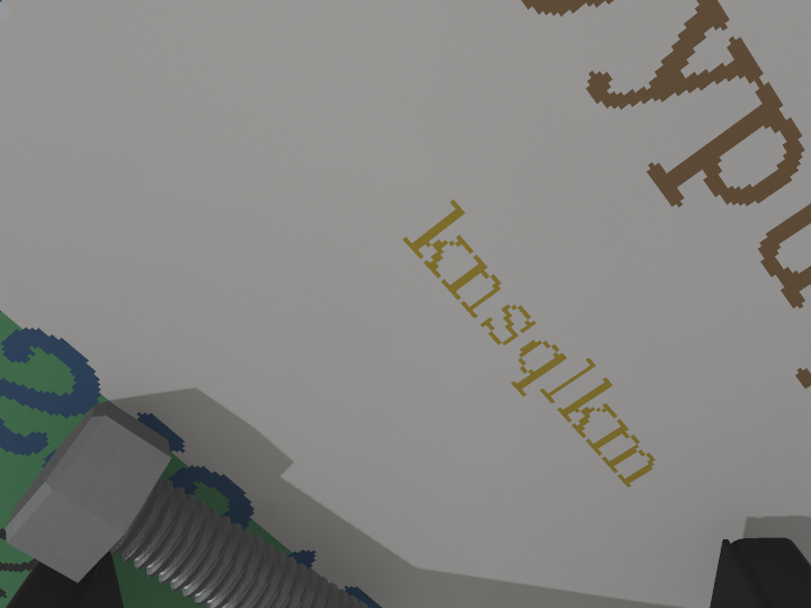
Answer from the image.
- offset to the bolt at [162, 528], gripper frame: 3.3 cm to the left, 2.0 cm up and 0.6 cm back
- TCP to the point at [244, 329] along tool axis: 0.5 cm
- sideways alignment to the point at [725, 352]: 4.1 cm to the right
